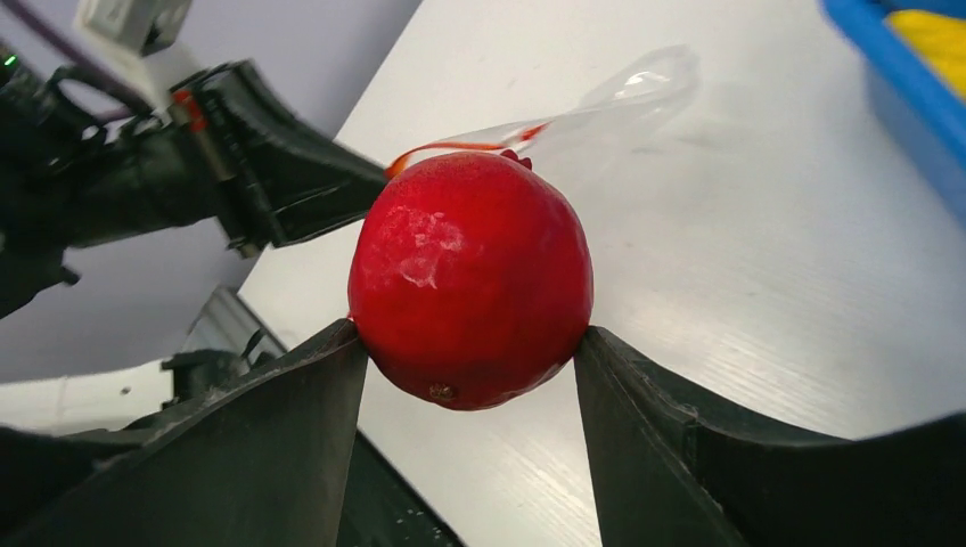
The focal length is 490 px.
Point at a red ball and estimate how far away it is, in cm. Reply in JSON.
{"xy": [471, 276], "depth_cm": 11.7}
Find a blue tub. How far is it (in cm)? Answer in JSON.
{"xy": [917, 107], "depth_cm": 25.7}
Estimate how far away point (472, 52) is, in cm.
65.2
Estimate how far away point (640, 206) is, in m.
0.452
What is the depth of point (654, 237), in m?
0.435
